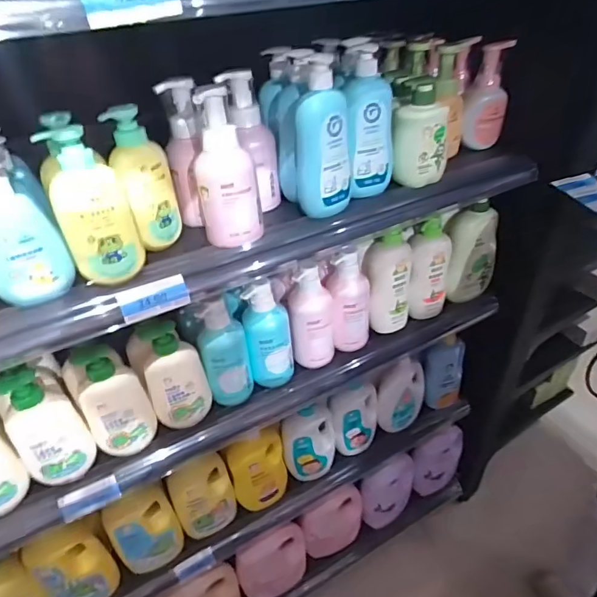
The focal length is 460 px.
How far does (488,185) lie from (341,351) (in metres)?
0.41

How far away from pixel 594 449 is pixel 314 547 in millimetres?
1039

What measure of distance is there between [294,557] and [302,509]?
147mm

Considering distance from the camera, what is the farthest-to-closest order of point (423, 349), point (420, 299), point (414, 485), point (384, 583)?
point (384, 583)
point (414, 485)
point (423, 349)
point (420, 299)

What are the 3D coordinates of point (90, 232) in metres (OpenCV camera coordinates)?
(-0.227, -0.072, 0.508)

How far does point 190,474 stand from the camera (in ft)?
2.86

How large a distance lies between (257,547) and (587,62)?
3.987ft

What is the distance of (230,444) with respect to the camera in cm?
89.5

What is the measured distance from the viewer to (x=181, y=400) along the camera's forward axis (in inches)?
27.46

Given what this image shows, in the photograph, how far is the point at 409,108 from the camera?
682mm

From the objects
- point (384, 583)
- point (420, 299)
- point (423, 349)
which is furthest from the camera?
point (384, 583)

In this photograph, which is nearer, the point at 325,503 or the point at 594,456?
the point at 325,503

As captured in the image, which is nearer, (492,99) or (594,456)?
(492,99)

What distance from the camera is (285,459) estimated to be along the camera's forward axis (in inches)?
38.94

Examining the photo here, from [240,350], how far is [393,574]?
1.12m

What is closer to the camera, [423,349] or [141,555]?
[141,555]

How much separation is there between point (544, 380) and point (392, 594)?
0.82m

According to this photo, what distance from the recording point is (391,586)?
141.8cm

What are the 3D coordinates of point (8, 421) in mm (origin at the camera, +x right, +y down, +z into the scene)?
(-381, 162, 604)

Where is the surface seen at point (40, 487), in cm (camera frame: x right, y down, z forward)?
(-37.2, 27.4, 66.1)

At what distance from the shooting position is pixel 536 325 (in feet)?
3.50

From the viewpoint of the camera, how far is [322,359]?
0.84 m

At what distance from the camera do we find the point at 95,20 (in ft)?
1.27
